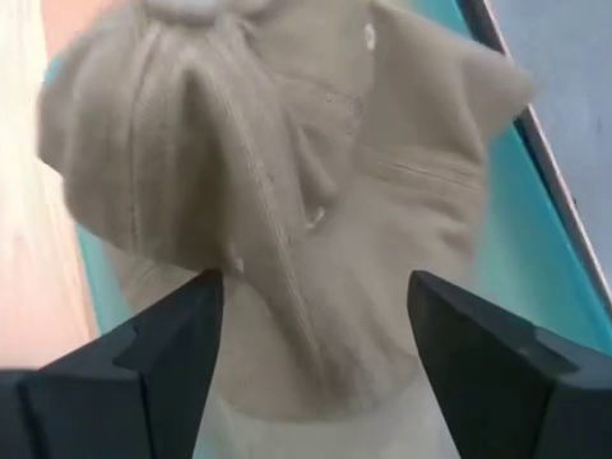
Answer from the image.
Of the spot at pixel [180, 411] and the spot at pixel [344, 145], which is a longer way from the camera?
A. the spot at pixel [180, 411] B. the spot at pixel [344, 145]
B.
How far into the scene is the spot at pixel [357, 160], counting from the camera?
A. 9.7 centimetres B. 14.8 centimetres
B.
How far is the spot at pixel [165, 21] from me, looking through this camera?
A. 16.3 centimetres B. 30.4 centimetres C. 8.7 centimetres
C.
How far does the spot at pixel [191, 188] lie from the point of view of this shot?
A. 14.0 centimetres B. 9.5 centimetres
B.
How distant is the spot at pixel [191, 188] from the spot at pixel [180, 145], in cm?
1.1 centimetres.
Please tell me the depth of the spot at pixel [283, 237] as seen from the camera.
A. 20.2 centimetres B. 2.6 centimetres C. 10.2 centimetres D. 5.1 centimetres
C.
